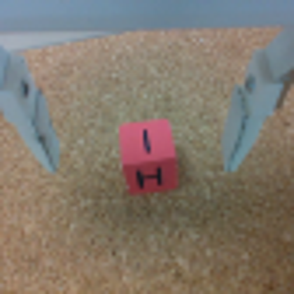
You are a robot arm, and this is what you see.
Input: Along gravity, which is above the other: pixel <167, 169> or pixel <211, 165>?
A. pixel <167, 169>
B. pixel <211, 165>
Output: A
